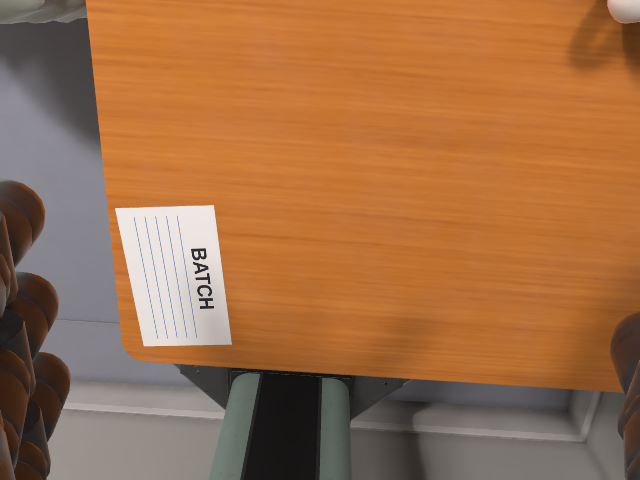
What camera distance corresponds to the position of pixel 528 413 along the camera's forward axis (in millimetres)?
1427

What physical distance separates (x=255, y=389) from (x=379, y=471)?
408mm

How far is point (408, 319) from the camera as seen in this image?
45.9cm

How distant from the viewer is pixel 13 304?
0.388 feet

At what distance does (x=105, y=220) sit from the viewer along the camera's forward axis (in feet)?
4.10

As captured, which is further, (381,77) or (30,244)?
(381,77)

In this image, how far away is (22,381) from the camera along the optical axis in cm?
10.4

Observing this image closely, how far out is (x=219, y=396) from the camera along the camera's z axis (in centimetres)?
112.5

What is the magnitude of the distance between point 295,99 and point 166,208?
0.424 feet

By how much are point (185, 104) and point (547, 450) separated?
129.0 cm

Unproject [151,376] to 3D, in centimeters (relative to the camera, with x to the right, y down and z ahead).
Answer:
(-43.4, 35.2, 142.8)

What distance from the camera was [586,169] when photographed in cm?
40.2

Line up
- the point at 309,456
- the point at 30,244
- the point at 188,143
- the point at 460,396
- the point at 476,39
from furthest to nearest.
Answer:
the point at 460,396, the point at 309,456, the point at 188,143, the point at 476,39, the point at 30,244

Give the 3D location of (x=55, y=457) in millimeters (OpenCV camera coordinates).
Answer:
(-584, 480, 1223)

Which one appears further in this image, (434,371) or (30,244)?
(434,371)

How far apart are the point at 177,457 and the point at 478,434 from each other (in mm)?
717

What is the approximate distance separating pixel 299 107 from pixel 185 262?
15.4 cm

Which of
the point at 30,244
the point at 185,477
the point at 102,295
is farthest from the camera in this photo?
the point at 102,295

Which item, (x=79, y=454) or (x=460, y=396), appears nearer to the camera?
(x=79, y=454)

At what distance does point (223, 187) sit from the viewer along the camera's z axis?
0.41 meters

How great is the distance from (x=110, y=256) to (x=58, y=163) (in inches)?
9.29

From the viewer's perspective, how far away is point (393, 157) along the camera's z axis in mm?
402

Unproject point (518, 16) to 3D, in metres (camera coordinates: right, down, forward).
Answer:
(0.129, -0.146, 0.361)
